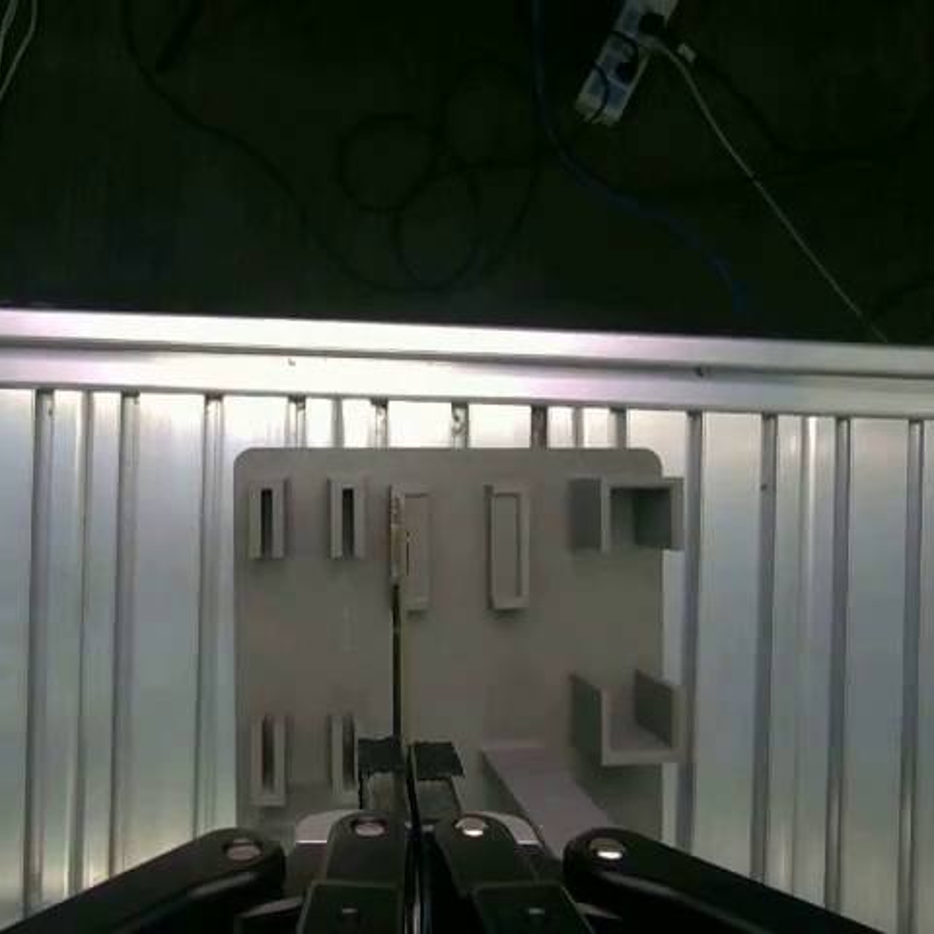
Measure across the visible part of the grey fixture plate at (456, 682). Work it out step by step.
Actual span ~ 20.6 cm
Edges: (236, 642), (660, 642)
Span in the image = 660 - 236 = 424 px
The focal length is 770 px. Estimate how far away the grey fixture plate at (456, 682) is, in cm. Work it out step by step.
Distance = focal length * actual span / span in the image = 770 * 20.6 / 424 = 37.4 cm
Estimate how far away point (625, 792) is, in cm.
37.3
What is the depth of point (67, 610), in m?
0.365
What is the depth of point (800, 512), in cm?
39.0
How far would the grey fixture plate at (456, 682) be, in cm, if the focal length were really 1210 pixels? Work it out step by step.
Distance = focal length * actual span / span in the image = 1210 * 20.6 / 424 = 58.8 cm
